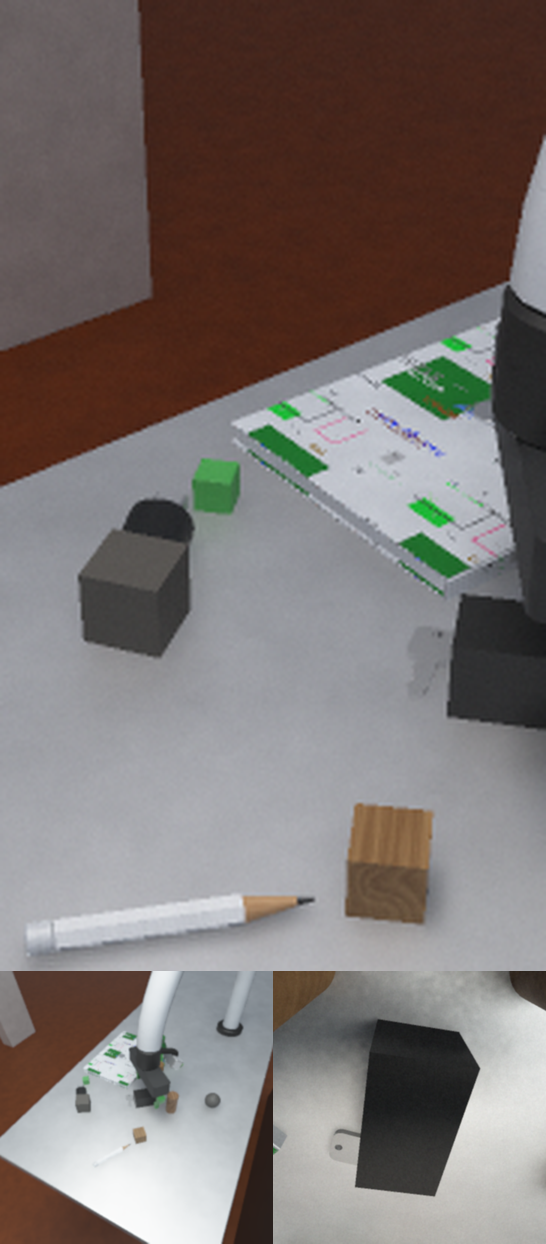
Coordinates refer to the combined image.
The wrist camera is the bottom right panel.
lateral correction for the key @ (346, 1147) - Left
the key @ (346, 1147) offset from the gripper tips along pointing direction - 3.3 centimetres
